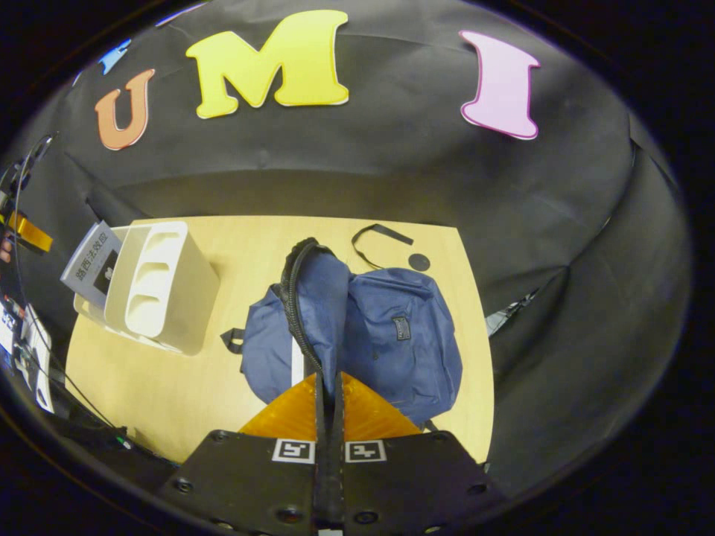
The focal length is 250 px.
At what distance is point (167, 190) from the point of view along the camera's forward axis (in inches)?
20.41

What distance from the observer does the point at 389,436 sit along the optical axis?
73 mm

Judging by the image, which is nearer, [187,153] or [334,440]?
[334,440]

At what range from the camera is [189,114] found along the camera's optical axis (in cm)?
34.6

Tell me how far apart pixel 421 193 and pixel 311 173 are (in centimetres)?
26.8

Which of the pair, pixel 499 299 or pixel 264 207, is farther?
pixel 499 299

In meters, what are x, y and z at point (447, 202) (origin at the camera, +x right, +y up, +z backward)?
(0.235, 0.193, -0.573)

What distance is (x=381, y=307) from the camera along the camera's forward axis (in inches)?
17.38

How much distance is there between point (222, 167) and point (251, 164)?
0.083 m

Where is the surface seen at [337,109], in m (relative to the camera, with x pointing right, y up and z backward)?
(-0.029, 0.358, -0.376)

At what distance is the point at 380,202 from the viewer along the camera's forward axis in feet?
1.950

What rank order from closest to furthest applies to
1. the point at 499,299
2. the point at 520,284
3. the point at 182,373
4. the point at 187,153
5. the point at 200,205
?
the point at 182,373, the point at 187,153, the point at 200,205, the point at 520,284, the point at 499,299

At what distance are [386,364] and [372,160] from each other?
45.6 centimetres

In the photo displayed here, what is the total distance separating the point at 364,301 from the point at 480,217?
1.399ft

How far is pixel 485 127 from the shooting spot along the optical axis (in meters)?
0.331

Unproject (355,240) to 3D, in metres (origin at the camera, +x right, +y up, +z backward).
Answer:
(-0.004, 0.079, -0.610)

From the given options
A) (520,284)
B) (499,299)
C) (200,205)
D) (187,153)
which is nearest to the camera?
(187,153)

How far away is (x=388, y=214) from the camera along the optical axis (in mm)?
643

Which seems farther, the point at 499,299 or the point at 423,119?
the point at 499,299

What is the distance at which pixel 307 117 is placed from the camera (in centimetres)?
39.5

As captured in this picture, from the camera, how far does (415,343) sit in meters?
0.408

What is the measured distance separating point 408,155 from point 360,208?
8.69 inches

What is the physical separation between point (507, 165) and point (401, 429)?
1.892 feet
